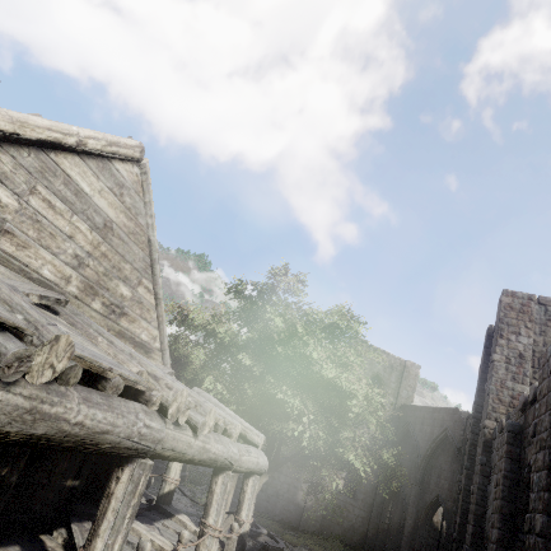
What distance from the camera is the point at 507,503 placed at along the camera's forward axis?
35.2ft

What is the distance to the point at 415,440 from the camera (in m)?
29.0

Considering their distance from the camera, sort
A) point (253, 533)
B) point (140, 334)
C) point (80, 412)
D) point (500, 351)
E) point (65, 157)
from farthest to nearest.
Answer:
point (253, 533) → point (500, 351) → point (140, 334) → point (65, 157) → point (80, 412)

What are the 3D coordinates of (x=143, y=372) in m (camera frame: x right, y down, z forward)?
(-1.70, 1.21, 5.37)

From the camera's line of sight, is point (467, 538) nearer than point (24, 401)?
No

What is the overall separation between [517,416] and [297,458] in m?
9.35

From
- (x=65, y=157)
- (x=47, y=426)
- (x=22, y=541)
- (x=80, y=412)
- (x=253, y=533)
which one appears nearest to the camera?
(x=47, y=426)

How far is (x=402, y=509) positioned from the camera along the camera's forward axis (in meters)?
28.2

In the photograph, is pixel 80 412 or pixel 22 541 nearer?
pixel 80 412

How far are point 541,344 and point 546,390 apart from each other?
1091 centimetres

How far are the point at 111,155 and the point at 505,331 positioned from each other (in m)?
17.0

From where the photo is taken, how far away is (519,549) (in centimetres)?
984

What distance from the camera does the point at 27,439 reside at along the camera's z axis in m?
3.50

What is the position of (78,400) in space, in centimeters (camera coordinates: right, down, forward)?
(-185, 115, 395)

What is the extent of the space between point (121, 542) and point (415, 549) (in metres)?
26.3

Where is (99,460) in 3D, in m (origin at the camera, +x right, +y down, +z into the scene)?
(-4.08, 4.22, 9.90)

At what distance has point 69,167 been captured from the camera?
604 cm

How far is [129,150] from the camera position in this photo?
692 centimetres

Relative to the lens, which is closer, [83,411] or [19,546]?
[83,411]

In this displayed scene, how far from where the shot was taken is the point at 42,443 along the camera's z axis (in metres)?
3.67

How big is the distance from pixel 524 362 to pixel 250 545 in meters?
14.5

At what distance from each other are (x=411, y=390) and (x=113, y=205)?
30885 millimetres

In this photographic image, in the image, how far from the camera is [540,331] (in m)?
17.3
